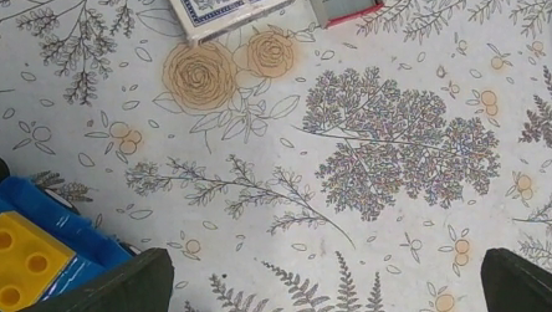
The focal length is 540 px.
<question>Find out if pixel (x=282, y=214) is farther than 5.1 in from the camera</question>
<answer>Yep</answer>
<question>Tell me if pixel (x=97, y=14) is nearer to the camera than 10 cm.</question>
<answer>Nope</answer>
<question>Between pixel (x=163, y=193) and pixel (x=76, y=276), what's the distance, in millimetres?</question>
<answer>Approx. 63 mm</answer>
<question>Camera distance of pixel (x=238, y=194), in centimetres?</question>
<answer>Approx. 29.9 cm</answer>
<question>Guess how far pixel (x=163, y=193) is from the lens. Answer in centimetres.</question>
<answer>Approx. 29.2 cm</answer>
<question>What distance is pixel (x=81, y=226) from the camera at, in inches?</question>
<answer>Approx. 10.4 in</answer>
